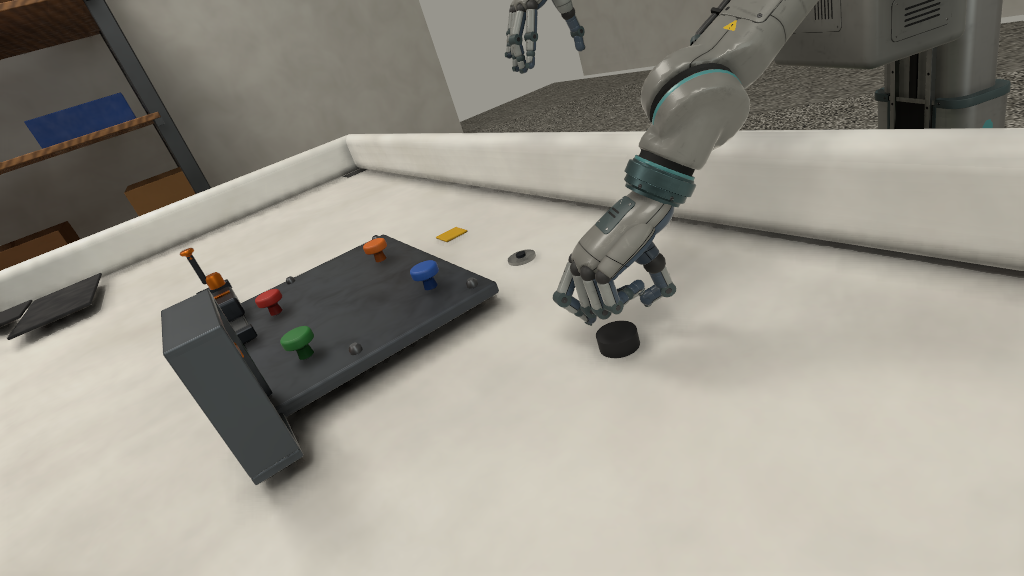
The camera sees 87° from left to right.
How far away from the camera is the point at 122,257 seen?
1724 millimetres

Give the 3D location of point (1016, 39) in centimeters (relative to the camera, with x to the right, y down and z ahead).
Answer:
(335.2, -165.1, 361.1)

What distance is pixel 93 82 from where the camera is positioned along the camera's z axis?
4479 mm

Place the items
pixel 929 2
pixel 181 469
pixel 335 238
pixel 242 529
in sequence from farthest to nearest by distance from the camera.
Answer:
pixel 335 238 → pixel 929 2 → pixel 181 469 → pixel 242 529

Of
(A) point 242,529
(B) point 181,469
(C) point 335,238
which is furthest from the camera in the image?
(C) point 335,238

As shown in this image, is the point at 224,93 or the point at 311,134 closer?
the point at 224,93

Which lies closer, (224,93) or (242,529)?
(242,529)

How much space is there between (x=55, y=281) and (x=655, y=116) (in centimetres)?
191.7

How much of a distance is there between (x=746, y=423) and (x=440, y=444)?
279 mm

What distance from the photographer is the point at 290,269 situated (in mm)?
1195

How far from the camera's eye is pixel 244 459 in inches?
20.24

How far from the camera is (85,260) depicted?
5.497 feet

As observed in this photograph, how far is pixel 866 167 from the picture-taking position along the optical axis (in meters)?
0.549

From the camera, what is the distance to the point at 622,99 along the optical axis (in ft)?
18.935

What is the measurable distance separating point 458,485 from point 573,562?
5.25 inches

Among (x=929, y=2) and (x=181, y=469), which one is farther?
(x=929, y=2)

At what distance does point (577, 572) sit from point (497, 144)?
908mm

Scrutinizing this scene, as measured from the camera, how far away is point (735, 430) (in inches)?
17.24

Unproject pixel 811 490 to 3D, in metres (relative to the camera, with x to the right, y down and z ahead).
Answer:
(0.206, 0.139, 0.373)

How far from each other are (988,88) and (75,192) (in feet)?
19.047

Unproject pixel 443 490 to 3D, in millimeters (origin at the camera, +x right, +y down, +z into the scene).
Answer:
(-60, 177, 476)

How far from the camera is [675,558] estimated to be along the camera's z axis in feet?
1.179

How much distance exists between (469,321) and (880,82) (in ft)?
13.587
